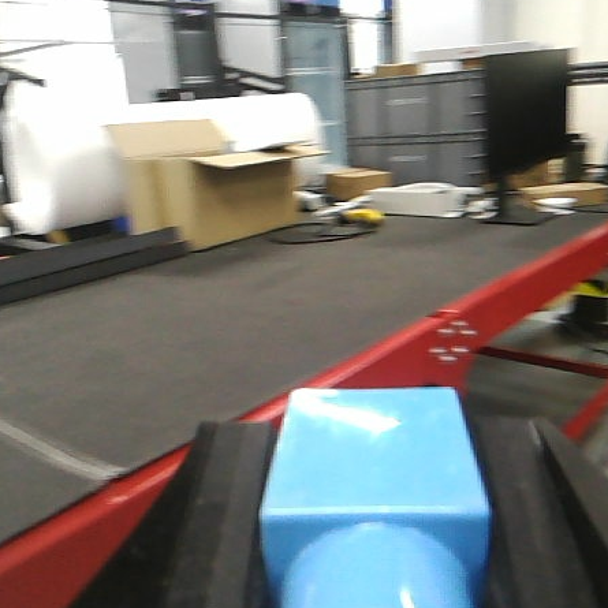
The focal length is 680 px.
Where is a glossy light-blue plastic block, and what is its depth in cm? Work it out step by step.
Position in the image: (375, 506)
Opposite edges: (261, 511), (488, 511)
Size in the image = 488 - 261 = 227 px
True size ≈ 2.9 cm
Depth = focal length * true size / size in the image = 680 * 2.9 / 227 = 8.7 cm
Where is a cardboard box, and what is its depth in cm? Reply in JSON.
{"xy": [216, 197], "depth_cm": 173.3}
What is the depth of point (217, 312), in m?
1.19
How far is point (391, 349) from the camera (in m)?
1.01
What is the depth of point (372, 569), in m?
0.08
